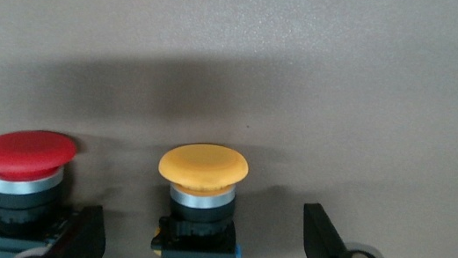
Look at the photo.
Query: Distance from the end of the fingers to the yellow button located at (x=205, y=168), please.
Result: Approximately 2.9 centimetres.
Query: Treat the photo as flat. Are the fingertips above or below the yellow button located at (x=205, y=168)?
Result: Below.
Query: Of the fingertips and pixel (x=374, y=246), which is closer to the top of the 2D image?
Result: The fingertips.
